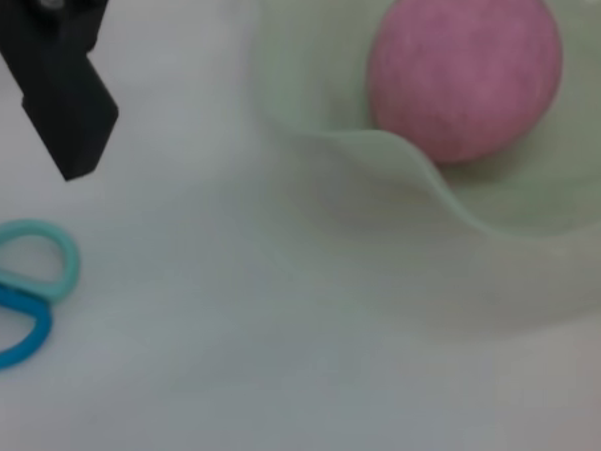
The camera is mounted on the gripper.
The camera is separated from the spot at pixel (279, 380) by 24 centimeters.
From the lens, the spot at pixel (185, 267) is about 26 centimeters away.
The camera sees the spot at pixel (530, 212) at a depth of 29 centimeters.
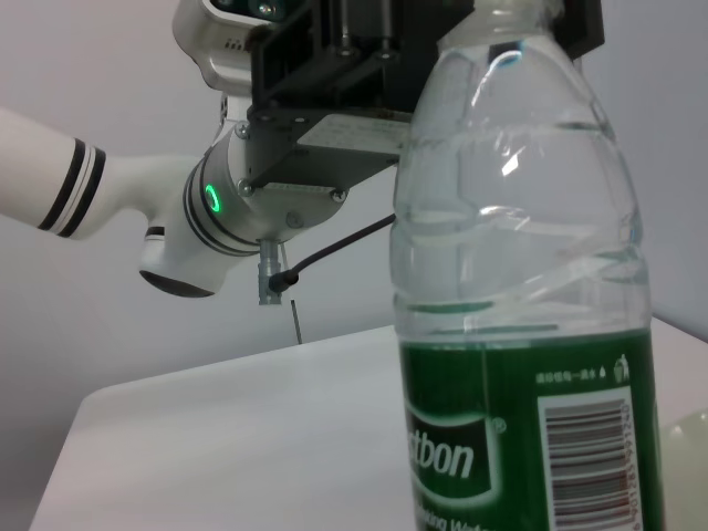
The camera is separated from the spot at pixel (247, 480) by 51 centimeters.
From the lens, the spot at pixel (133, 433) is about 61 centimeters away.
The camera sees the spot at pixel (104, 136) at a depth of 69 centimeters.
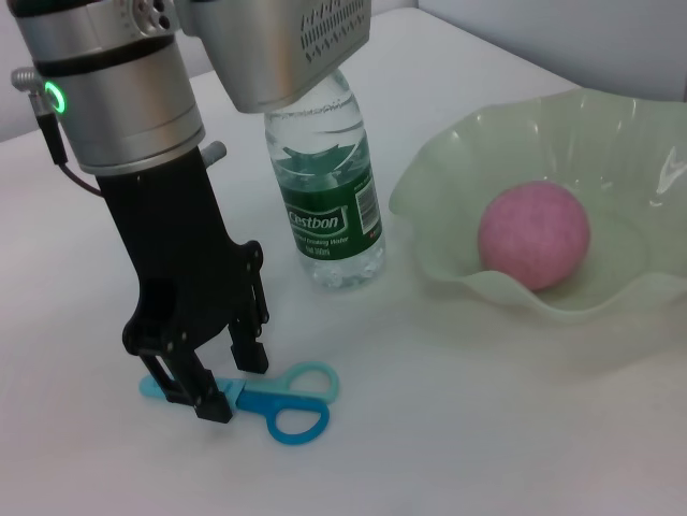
The camera is separated from the scissors at (262, 393) by 37 centimeters.
From the lens, the green fruit plate at (634, 301) is about 34 centimeters away.
The camera sees the peach at (534, 234) at a depth of 37 centimeters.
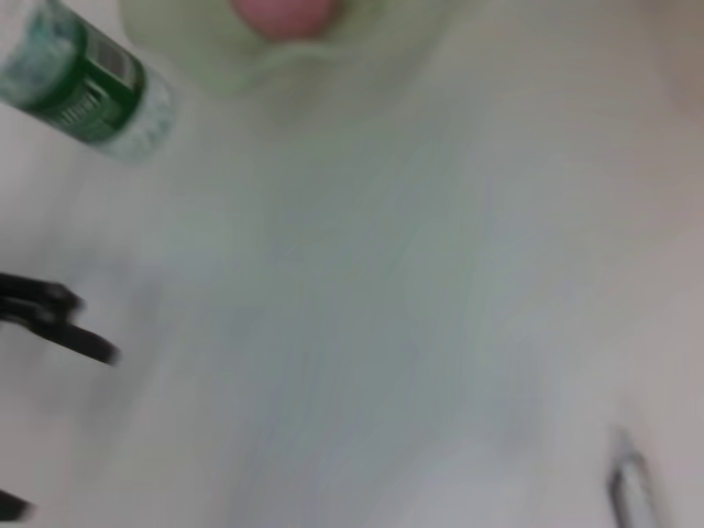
The camera is separated from the bottle at (83, 83) by 34 centimeters.
From the lens, the spot at pixel (287, 433) is about 32 centimeters away.
The camera sees the spot at pixel (679, 420) at a depth of 26 centimeters.
